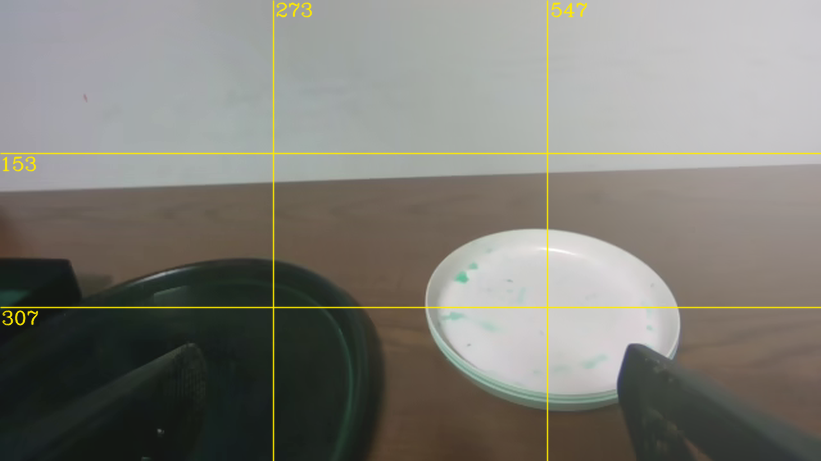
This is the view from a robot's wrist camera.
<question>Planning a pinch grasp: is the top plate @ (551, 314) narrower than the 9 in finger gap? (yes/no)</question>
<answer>Yes</answer>
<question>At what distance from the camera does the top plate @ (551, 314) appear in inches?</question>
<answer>Roughly 12.9 in</answer>
